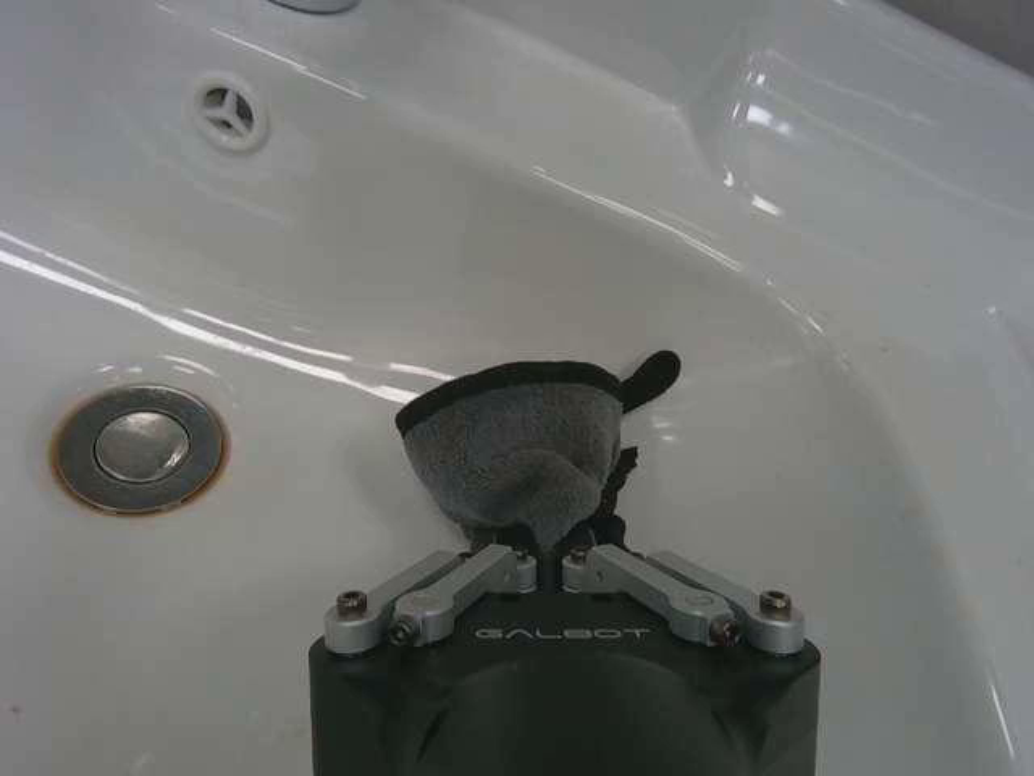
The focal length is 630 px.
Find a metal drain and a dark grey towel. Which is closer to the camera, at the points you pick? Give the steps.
Metal drain: at (138, 447), depth ≈ 24.5 cm
Dark grey towel: at (514, 447), depth ≈ 19.7 cm
Compare the depths: 19.7 < 24.5
Closer: dark grey towel
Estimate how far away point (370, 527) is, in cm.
25.4
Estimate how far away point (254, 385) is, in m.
0.26
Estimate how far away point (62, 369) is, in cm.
24.4
